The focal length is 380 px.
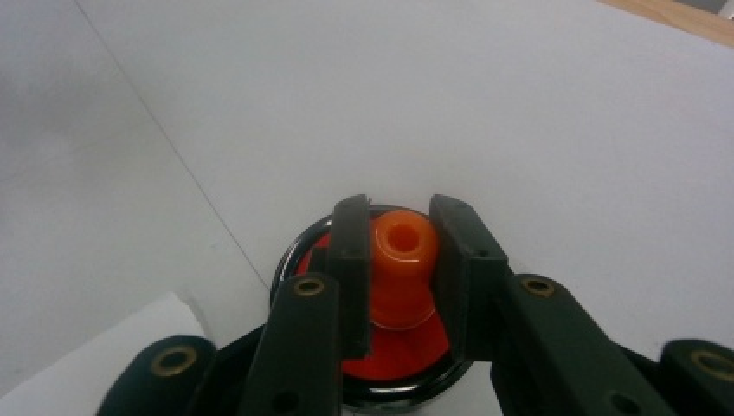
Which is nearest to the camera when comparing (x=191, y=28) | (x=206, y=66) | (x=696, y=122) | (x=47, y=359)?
(x=47, y=359)

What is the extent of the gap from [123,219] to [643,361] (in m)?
0.172

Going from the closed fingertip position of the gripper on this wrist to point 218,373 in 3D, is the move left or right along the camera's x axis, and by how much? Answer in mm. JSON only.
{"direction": "left", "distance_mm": 33}

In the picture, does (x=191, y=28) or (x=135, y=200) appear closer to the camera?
(x=135, y=200)

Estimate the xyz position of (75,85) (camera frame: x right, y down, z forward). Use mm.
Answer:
(-163, -69, 209)

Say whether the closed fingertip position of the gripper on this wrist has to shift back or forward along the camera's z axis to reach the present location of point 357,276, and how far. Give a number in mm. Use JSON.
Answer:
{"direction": "back", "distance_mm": 36}

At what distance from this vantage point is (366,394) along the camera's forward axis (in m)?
0.097

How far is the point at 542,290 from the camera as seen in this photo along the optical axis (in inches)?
2.79

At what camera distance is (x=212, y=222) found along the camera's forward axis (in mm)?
150

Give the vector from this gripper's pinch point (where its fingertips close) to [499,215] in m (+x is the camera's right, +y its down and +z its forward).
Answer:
(0.044, -0.005, 0.036)

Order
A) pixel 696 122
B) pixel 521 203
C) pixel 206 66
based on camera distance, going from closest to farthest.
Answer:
pixel 521 203 → pixel 696 122 → pixel 206 66

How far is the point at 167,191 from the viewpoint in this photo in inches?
6.32

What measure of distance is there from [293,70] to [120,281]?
0.142m

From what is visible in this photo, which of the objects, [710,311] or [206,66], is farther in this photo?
[206,66]

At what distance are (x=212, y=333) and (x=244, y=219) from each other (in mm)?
47

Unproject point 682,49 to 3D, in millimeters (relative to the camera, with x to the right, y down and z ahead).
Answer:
(192, -96, 226)

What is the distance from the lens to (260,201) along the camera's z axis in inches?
6.14

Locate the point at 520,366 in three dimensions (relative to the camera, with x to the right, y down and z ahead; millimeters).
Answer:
(27, 28, 65)

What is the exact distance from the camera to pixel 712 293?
0.126 m

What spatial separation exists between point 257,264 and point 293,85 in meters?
0.112

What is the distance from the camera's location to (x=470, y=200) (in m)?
0.154

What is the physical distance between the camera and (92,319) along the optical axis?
125 mm

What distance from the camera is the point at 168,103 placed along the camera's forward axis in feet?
0.652

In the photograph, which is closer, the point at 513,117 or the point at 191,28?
the point at 513,117

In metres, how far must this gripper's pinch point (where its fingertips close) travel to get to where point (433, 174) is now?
0.060

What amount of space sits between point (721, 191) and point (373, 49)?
0.184 meters

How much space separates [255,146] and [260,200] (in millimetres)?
34
